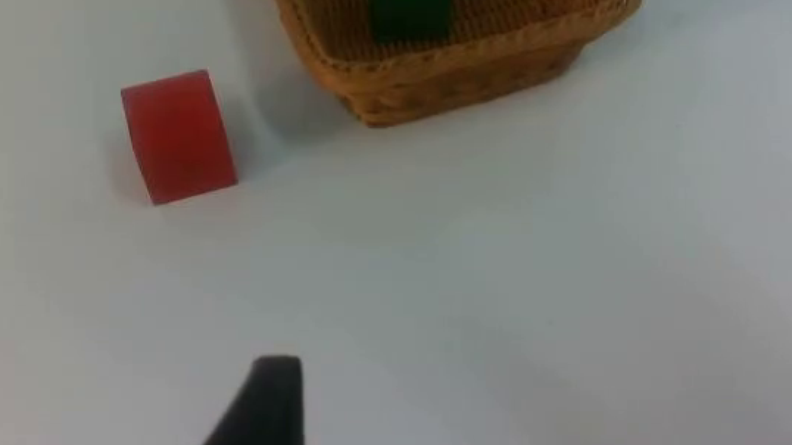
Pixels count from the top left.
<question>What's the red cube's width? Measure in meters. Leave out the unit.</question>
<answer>0.049</answer>
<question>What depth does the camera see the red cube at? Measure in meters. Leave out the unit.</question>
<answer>0.475</answer>
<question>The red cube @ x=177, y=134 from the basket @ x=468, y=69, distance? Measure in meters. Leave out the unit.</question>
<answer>0.159</answer>
